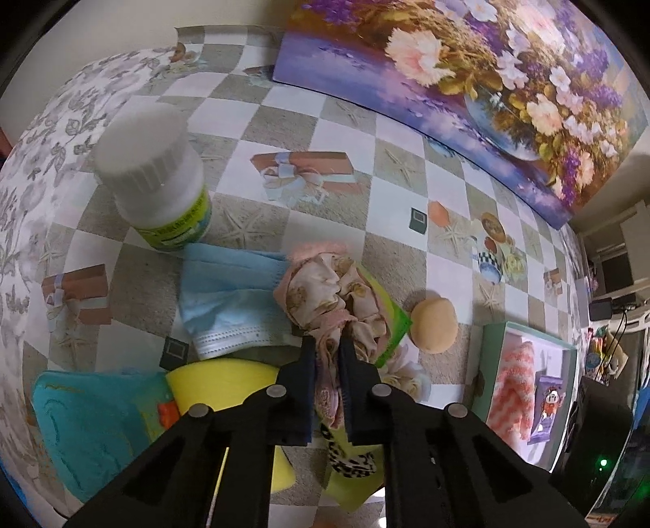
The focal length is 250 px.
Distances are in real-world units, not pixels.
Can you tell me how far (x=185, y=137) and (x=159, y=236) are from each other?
63 mm

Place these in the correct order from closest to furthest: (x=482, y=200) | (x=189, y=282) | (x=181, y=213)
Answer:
1. (x=181, y=213)
2. (x=189, y=282)
3. (x=482, y=200)

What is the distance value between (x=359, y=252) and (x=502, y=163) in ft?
0.96

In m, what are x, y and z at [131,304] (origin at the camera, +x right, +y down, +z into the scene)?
(-0.146, 0.019, 0.147)

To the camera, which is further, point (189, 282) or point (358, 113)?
point (358, 113)

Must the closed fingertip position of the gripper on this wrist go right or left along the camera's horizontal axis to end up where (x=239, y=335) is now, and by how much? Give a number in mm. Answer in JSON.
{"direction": "left", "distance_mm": 53}

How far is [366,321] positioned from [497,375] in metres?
0.17

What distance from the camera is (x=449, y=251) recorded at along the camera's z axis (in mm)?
234

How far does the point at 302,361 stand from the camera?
97 mm

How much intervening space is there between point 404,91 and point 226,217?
0.25m

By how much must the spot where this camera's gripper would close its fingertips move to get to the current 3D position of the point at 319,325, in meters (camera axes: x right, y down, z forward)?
(-0.002, -0.009, 0.002)

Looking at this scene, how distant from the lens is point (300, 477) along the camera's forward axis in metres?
0.15

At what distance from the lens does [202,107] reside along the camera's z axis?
200 mm

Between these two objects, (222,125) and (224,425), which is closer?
(224,425)

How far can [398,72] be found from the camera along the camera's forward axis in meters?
0.20

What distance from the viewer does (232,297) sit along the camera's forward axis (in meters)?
0.15

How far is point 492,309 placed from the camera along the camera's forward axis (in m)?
0.24

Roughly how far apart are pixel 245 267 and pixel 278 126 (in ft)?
0.53

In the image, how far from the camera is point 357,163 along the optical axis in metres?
0.23

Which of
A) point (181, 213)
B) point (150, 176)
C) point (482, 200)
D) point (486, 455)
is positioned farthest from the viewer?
point (482, 200)

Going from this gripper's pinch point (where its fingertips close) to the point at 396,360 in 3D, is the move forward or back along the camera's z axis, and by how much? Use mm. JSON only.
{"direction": "forward", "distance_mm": 62}

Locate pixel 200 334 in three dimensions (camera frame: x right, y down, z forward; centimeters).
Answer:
(-7.7, 3.4, 13.8)

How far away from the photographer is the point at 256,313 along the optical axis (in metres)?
0.15

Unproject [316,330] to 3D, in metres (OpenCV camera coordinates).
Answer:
(-0.004, 0.027, 0.130)

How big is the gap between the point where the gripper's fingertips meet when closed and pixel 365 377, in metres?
0.04

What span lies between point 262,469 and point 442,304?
193mm
